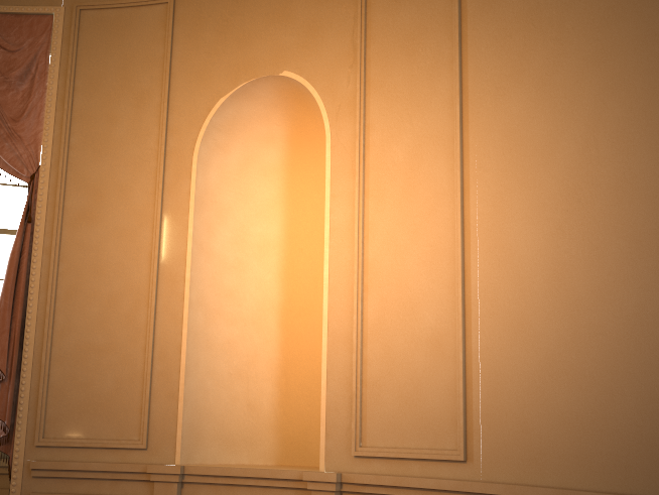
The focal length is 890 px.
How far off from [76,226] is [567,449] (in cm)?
333

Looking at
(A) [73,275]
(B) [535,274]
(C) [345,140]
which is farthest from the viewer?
(A) [73,275]

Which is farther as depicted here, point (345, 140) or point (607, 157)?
point (345, 140)

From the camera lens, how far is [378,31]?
4853 mm

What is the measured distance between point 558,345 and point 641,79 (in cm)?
109

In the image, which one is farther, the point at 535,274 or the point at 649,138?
the point at 535,274

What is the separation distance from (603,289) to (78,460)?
3260 mm

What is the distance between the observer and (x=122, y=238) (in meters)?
5.43

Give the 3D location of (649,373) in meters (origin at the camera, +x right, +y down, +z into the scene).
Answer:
(1.12, 0.44, 3.14)

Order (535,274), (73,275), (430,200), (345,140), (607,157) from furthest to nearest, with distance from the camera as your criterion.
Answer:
1. (73,275)
2. (345,140)
3. (430,200)
4. (535,274)
5. (607,157)

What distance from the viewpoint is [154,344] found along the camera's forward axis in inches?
206

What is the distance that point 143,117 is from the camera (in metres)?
5.57

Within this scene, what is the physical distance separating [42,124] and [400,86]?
243cm

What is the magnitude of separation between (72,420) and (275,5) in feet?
9.01

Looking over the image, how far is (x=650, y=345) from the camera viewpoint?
10.3 ft

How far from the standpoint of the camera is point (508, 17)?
4133 mm

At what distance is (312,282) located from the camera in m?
5.38

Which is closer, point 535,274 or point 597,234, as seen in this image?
point 597,234

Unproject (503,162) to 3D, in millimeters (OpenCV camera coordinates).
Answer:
(786, -383, 4039)

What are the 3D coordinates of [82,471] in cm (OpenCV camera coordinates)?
(-143, 129, 516)

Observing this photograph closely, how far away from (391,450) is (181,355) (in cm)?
147

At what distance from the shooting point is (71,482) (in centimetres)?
518

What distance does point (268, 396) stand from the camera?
5.35m
